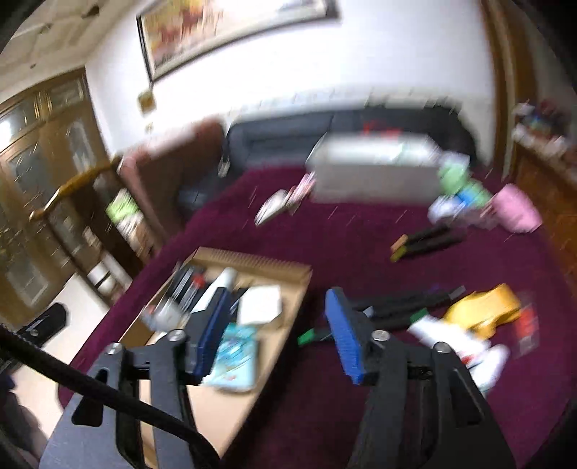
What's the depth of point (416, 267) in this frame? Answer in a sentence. Seen from the camera, point (416, 267) lies at a depth of 28.9 centimeters.
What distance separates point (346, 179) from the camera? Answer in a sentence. In this image, the depth of point (346, 179) is roughly 45.3 centimeters.
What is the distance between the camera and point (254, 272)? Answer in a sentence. Point (254, 272) has a depth from the camera of 33.4 centimeters.
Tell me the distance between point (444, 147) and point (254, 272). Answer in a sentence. The distance separating point (444, 147) and point (254, 272) is roughly 148.7 centimeters.
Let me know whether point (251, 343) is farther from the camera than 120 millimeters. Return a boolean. true
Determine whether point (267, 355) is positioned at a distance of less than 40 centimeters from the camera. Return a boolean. true
